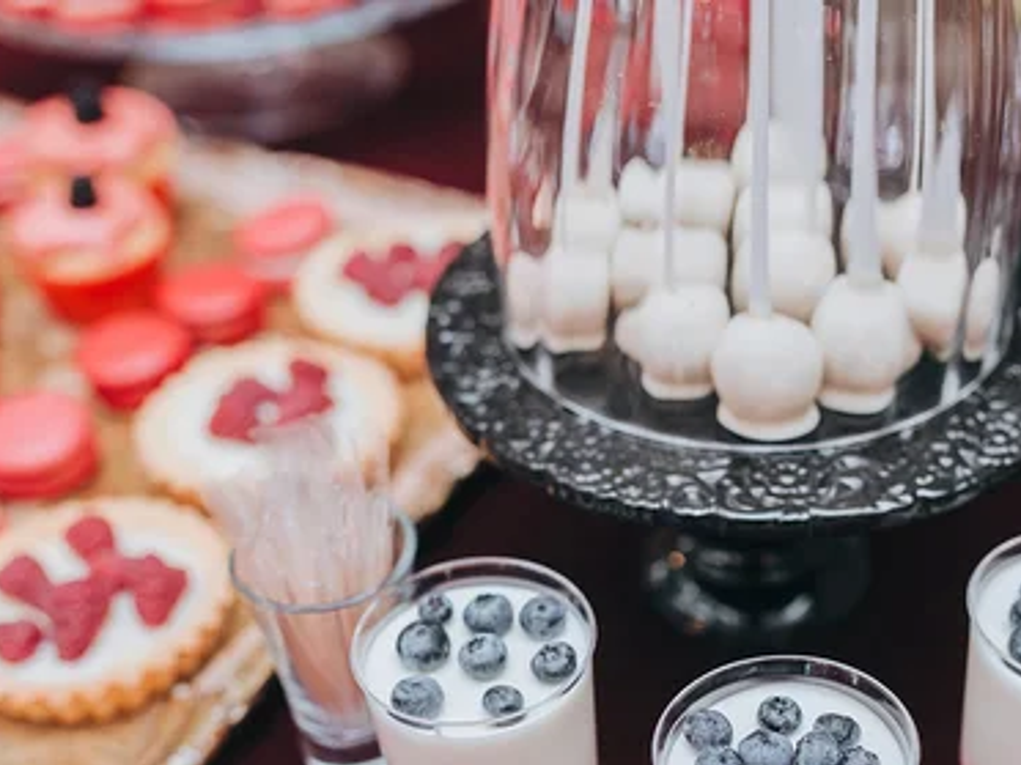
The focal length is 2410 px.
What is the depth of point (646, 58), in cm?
63.2
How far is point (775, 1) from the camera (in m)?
0.616
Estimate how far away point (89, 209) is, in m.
0.852
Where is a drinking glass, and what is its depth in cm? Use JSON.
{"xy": [330, 681], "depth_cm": 65.9}
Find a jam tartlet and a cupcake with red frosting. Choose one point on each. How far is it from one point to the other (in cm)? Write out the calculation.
Jam tartlet: pixel (83, 610), depth ≈ 69.5 cm
Cupcake with red frosting: pixel (91, 245), depth ≈ 84.3 cm
Gap in the image plane ≈ 12.8 cm
Depth gap = 84.3 − 69.5 = 14.8 cm
Total distance = √(gap in the image plane² + depth gap²) = √(12.8² + 14.8²) = 19.6 cm
